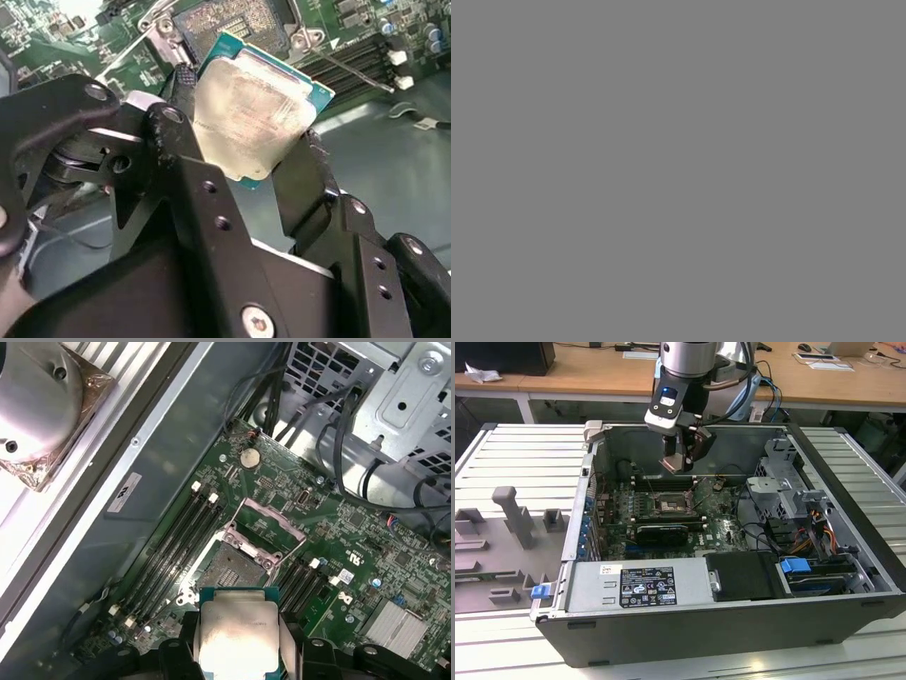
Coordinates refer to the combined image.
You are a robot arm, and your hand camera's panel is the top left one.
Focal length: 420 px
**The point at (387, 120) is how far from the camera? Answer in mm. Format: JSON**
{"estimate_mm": 283}

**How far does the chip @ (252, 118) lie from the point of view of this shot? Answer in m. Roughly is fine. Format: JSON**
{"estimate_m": 0.14}

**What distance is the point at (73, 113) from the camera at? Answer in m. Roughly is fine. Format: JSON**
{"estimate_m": 0.09}

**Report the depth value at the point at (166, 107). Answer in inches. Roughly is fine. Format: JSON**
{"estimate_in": 5}

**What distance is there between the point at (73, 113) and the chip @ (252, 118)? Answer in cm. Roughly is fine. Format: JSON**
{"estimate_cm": 7}

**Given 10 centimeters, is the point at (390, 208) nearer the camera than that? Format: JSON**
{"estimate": false}

